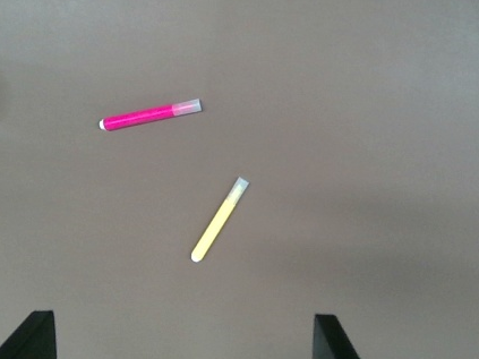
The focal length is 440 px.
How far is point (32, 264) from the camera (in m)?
0.622
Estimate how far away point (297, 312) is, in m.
0.625
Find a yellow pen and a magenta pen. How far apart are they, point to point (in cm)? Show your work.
Yellow pen: at (221, 219), depth ≈ 59.3 cm
Magenta pen: at (150, 117), depth ≈ 56.9 cm
Gap across the image ≈ 16.4 cm
Depth gap = 59.3 - 56.9 = 2.4 cm
Straight-line distance = sqrt(gap across the image^2 + depth gap^2) = sqrt(16.4^2 + 2.4^2) = 16.6 cm
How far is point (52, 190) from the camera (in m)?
0.600
